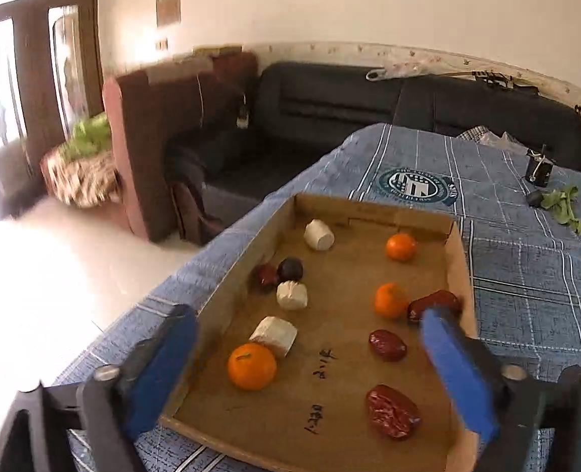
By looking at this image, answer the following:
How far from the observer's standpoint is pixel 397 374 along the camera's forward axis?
0.213 m

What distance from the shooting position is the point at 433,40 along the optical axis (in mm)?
1249

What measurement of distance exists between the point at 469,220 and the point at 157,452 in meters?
0.420

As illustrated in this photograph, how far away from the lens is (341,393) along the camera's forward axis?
0.203 meters

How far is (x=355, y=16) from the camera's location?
1375mm

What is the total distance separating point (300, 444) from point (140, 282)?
1.415 meters

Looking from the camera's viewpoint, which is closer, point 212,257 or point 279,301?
point 279,301

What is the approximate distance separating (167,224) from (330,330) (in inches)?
61.48

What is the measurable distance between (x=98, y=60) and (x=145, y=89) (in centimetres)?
221.6

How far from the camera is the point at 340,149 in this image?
60.8 cm

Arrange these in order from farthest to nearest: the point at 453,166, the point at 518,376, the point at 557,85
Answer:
the point at 557,85 > the point at 453,166 > the point at 518,376

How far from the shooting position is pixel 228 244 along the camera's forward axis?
351mm

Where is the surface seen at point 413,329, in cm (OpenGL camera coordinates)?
(10.6, -8.3, -24.7)

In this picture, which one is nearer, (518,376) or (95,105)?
(518,376)

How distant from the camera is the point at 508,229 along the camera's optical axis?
0.371 m

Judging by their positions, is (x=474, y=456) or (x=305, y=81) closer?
(x=474, y=456)

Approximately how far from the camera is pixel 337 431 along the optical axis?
0.179 meters

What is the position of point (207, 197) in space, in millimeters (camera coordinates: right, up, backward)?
(-380, 172, -1368)

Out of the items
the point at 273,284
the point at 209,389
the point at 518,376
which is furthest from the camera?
the point at 273,284

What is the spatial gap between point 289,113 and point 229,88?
38.8 cm

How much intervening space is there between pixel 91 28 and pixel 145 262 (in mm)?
2727

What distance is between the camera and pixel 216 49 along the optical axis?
148.5 centimetres

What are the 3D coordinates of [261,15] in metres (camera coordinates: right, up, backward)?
(-0.210, 1.406, -1.616)
